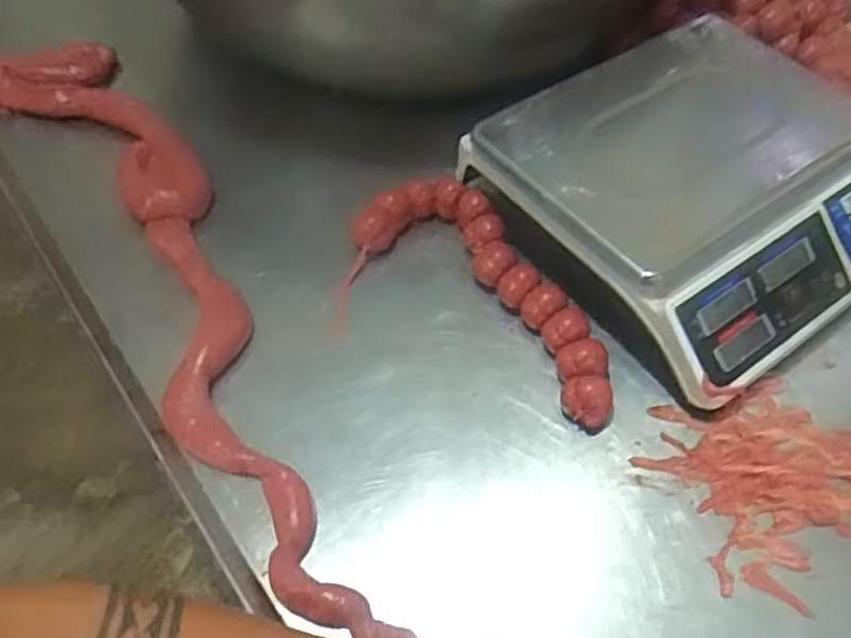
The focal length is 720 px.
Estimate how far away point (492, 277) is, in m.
0.623
